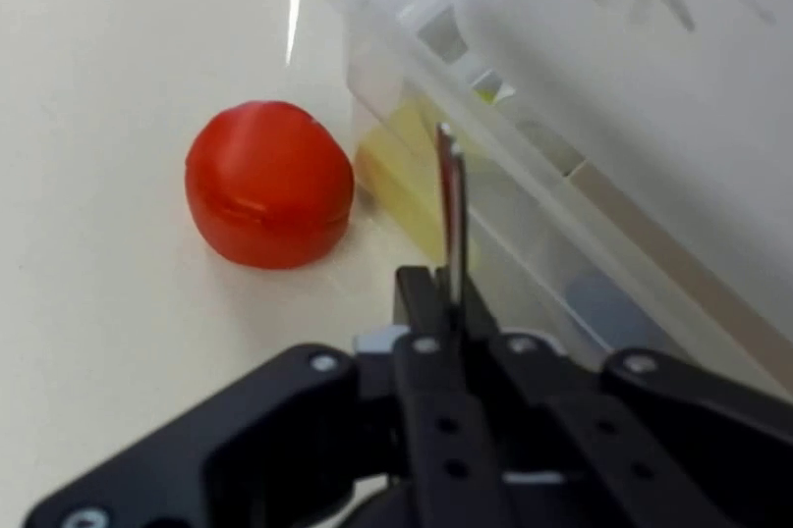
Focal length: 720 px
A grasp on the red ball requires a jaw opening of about 6 cm.
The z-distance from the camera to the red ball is 23 cm.
